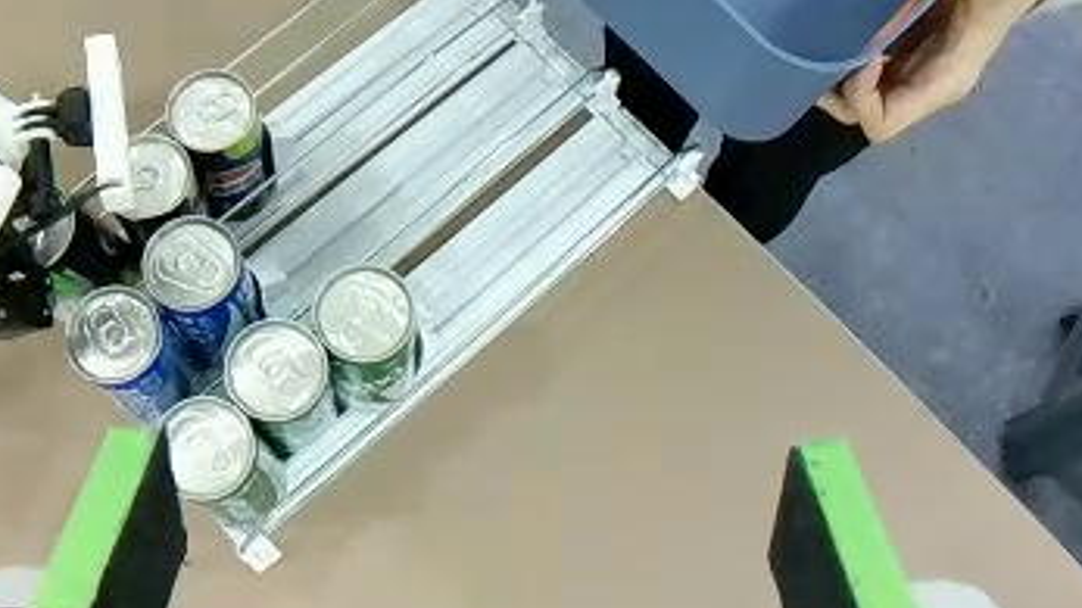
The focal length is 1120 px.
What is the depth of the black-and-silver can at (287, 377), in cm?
56.0
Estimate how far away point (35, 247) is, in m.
0.541
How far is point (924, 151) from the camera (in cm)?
176.5
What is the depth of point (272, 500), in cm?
61.9
